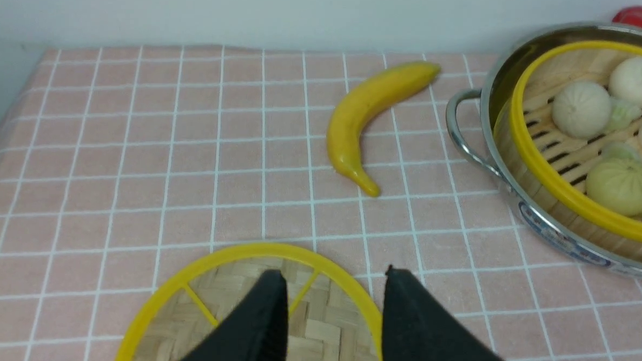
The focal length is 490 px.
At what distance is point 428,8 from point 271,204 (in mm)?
280

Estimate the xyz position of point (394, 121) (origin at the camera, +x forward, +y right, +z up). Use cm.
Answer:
(52.3, 7.9, 6.3)

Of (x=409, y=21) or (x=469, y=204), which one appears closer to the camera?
(x=469, y=204)

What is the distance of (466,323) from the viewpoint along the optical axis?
0.41 metres

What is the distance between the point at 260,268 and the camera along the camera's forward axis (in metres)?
0.41

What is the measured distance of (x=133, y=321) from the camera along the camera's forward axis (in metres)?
0.39

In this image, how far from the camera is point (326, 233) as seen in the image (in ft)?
1.48

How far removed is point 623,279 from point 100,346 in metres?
0.45

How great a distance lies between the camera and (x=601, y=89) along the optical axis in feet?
1.45

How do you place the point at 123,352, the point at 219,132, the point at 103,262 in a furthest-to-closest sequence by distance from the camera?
the point at 219,132 → the point at 103,262 → the point at 123,352

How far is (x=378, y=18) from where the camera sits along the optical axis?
0.55m

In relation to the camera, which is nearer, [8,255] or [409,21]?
[8,255]

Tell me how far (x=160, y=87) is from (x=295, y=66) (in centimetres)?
15.1

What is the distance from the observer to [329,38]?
573 mm

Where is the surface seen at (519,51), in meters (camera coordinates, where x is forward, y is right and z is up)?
(0.485, 0.197, 0.128)

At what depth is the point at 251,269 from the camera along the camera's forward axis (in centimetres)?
41.1

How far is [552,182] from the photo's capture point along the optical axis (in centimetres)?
39.4

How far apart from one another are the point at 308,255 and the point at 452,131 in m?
0.16

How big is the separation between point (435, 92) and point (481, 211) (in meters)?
0.15

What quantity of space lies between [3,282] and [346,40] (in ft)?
1.39

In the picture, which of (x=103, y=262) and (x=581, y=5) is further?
(x=581, y=5)

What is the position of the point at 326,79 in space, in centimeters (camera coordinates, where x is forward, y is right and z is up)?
(55.4, 0.7, 11.4)

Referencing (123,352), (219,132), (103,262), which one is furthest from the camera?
(219,132)
